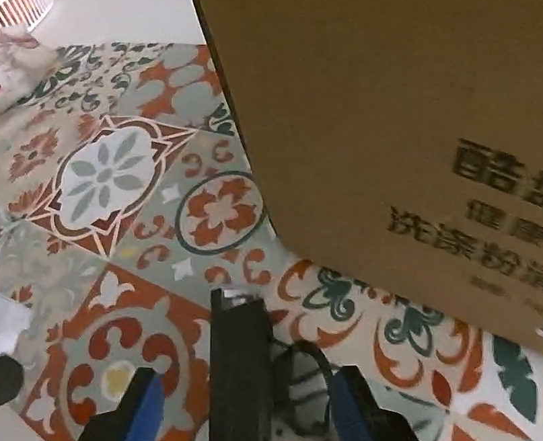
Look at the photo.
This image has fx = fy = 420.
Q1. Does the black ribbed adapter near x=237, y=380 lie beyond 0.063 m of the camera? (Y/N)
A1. Y.

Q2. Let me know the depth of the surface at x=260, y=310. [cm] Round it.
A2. 16 cm.

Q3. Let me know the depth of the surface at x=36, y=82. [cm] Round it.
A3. 35 cm.

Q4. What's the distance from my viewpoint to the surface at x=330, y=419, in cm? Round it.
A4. 15 cm.

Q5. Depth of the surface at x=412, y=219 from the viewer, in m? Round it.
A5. 0.12 m.

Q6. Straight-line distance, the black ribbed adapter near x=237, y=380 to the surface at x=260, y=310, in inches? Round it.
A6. 1 in.

